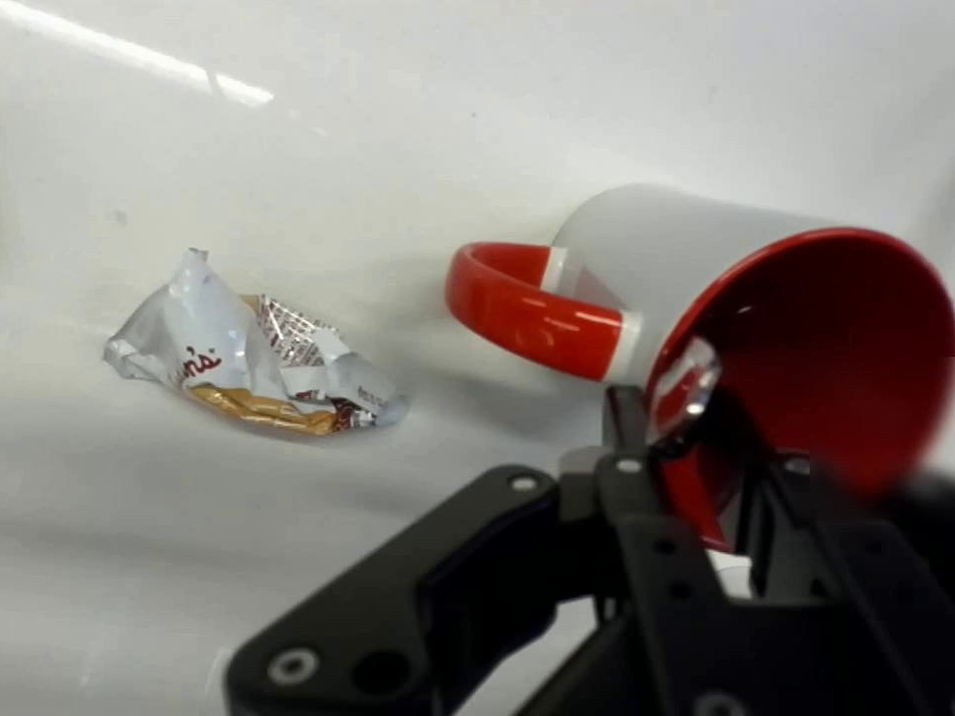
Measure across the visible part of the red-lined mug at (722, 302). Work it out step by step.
Physical span ≈ 13.0 cm
Edges: (556, 238), (949, 391)
Span in the image = √((949 − 556)² + (391 − 238)²) = 422 px
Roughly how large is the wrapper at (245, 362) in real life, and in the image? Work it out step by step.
Physical span ≈ 7.3 cm
Edges: (143, 302), (356, 427)
Span in the image = √((356 − 143)² + (427 − 302)²) = 247 px
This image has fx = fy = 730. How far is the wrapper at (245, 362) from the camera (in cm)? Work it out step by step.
Depth = focal length × physical span ÷ span in the image = 730 × 7.3 ÷ 247 = 21.6 cm
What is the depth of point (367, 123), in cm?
23.4
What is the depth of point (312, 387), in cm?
23.1
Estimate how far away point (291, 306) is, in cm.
25.1
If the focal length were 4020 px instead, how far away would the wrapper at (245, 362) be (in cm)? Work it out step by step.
Depth = focal length × physical span ÷ span in the image = 4020 × 7.3 ÷ 247 = 118.8 cm
